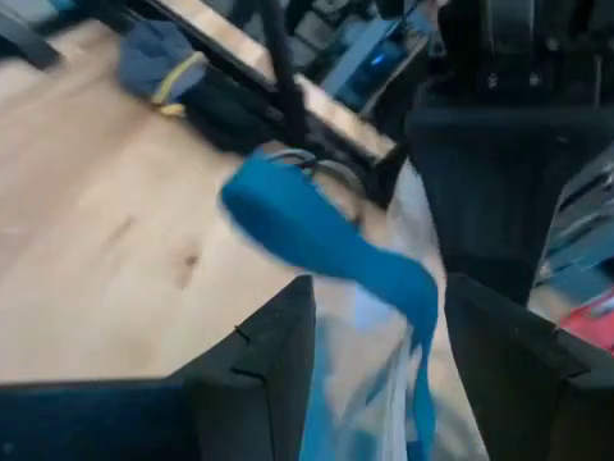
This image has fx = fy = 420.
Which is at a greater distance from the camera, pixel (536,159) or pixel (26,378)?
(A) pixel (26,378) (B) pixel (536,159)
(A) pixel (26,378)
Between pixel (564,151) and pixel (536,159), how far is it? Measure in inches.
0.3 in
From this vantage point, how far off is pixel (214,24)?
(A) 21.3 in (B) 15.0 in
(A) 21.3 in
distance from camera to pixel (564,151)?
(A) 15.4 in (B) 8.1 in (C) 2.2 in (D) 4.3 in
(D) 4.3 in
Pixel (500,64) and pixel (113,339): which one is nearer to the camera?
(A) pixel (113,339) (B) pixel (500,64)
(B) pixel (500,64)
In this image, is pixel (179,365) over 6 in away from the camera?
(A) Yes (B) No
(A) Yes
